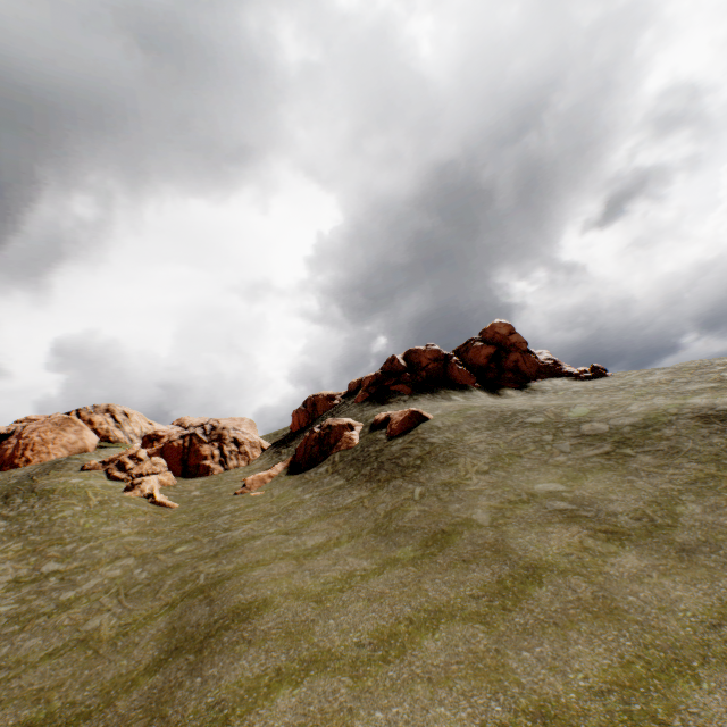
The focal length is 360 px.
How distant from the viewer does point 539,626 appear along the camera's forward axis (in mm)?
7633

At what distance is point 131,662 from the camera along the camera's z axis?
9422 millimetres

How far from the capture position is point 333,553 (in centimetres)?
1291

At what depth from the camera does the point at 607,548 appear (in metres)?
9.98

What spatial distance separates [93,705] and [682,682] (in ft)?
38.9

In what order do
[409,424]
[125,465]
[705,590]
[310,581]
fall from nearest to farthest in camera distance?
[705,590], [310,581], [409,424], [125,465]

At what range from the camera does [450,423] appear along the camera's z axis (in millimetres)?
22594

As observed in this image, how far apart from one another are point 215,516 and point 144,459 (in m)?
13.6

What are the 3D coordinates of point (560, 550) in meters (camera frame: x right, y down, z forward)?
(5.52, 5.24, 10.19)

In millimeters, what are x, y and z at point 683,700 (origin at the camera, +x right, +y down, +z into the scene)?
(4965, 5230, 5645)

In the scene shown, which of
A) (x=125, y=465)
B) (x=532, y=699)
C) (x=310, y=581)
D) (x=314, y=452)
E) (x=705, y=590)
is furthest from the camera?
(x=125, y=465)

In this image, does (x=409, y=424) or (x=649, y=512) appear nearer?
(x=649, y=512)

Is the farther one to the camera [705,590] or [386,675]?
[705,590]

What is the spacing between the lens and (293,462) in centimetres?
2914

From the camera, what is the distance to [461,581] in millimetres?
9664

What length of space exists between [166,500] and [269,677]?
884 inches

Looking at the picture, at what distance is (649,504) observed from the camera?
11602mm

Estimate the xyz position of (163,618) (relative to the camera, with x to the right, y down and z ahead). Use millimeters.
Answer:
(-6184, 7865, 11211)

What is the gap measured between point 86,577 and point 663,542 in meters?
20.9

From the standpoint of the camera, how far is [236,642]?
28.1 ft

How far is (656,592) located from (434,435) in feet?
43.9

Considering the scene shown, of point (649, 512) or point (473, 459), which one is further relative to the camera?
point (473, 459)

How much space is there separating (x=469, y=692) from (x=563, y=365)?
1554 inches
